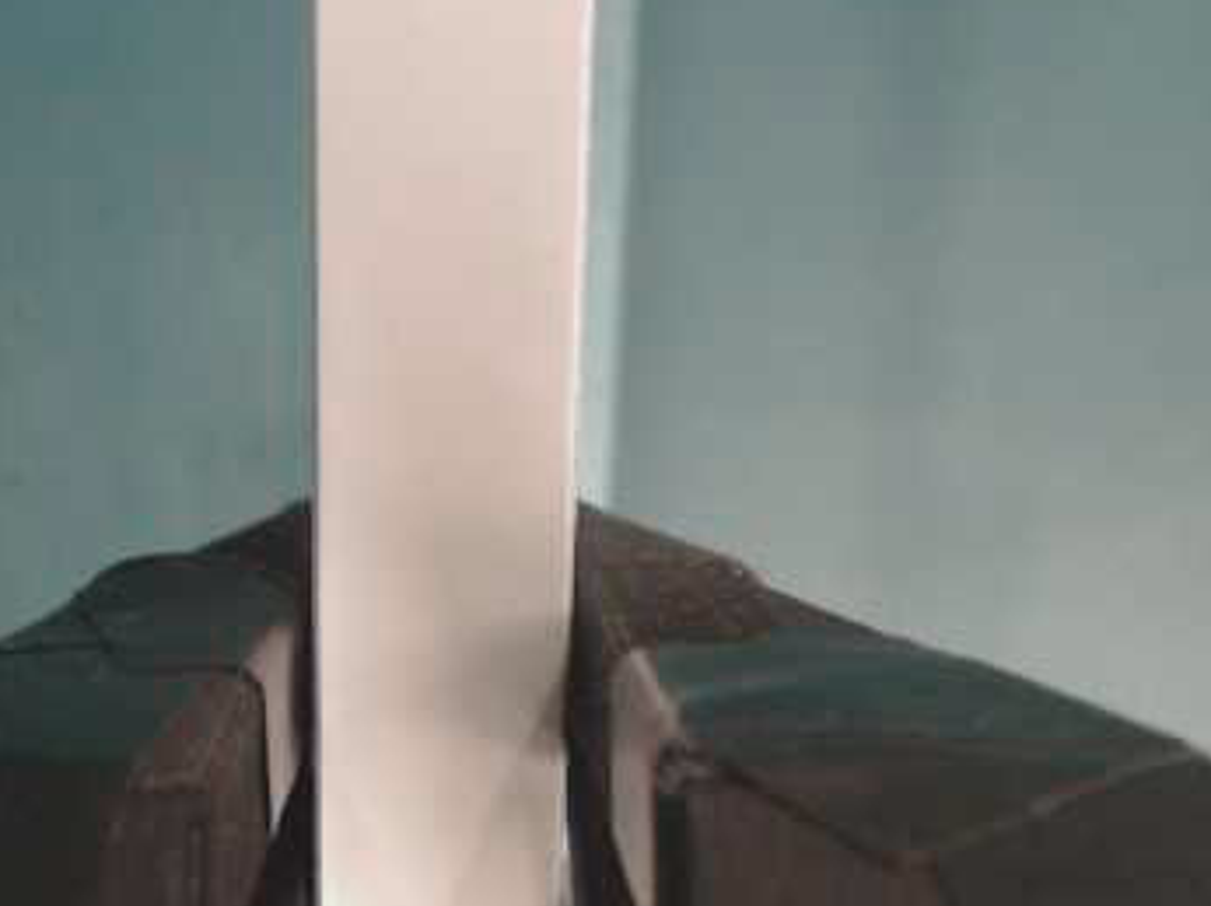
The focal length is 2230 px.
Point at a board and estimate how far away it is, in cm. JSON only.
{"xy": [460, 89], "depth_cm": 12.0}
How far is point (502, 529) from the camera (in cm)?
12.7
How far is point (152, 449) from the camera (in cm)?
49.2
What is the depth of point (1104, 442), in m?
0.491
